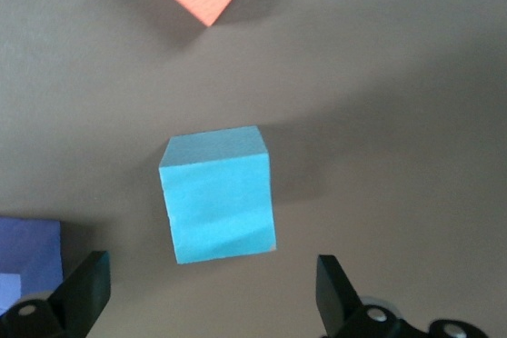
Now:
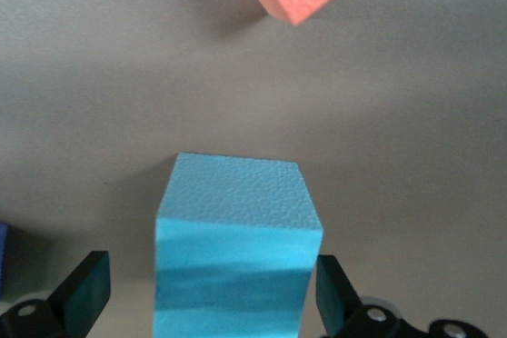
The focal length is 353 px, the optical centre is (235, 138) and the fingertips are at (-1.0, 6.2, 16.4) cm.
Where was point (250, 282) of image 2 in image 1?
[231, 199]
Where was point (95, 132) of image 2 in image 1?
[109, 135]
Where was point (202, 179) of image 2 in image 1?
[187, 146]
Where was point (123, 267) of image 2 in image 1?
[149, 237]
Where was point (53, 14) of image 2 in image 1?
[65, 60]
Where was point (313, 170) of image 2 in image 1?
[269, 128]
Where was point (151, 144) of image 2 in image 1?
[150, 134]
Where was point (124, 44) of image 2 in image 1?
[117, 68]
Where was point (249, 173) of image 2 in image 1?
[221, 136]
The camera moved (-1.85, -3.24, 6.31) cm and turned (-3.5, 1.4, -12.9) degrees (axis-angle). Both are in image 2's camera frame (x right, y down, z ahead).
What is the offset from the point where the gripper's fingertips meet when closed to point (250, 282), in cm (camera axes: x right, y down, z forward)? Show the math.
Match in image 1: (231, 199)
Lens distortion: small
Corrected for the turn = (231, 199) rotated by (3.5, -1.4, 12.9) degrees = (211, 174)
Disparity in y = 174 - 282 = -108 px
Pixels from centre = 174 - 138 = 36 px
Depth = (focal length * move down - pixels from centre * move ahead) / disparity = (353 * (-3.24) - 36 * 6.31) / (-108) = (-1143.72 - 227.16) / (-108) = -1370.88 / (-108) = 12.7 cm
Right of the camera = (x - centre x) * depth / focal length = (250 - 235) * 12.7 / 353 = 0.5 cm
Down from the camera = (y - centre y) * depth / focal length = (282 - 138) * 12.7 / 353 = 5.2 cm
From the fingertips = (right, down, depth) - fingertips = (0.5, 5.2, 12.7) - (-1.0, 6.2, 16.4) = (1.5, -1.0, -3.7) cm
Is that point where the fingertips would close? maybe
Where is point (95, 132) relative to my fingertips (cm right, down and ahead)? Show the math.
Match in image 1: (109, 135)
Lens distortion: small
Corrected for the turn = (109, 135) rotated by (3.5, -1.4, 12.9) degrees = (105, 84)
Disparity in y = 84 - 132 = -48 px
Pixels from centre = 84 - 138 = -54 px
Depth = (focal length * move down - pixels from centre * move ahead) / disparity = (353 * (-3.24) - (-54) * 6.31) / (-48) = (-1143.72 - (-340.74)) / (-48) = -802.98 / (-48) = 16.7 cm
Right of the camera = (x - centre x) * depth / focal length = (95 - 235) * 16.7 / 353 = -6.6 cm
Down from the camera = (y - centre y) * depth / focal length = (132 - 138) * 16.7 / 353 = -0.3 cm
From the fingertips = (right, down, depth) - fingertips = (-6.6, -0.3, 16.7) - (-1.0, 6.2, 16.4) = (-5.6, -6.5, 0.3) cm
Is that point where the fingertips would close? no
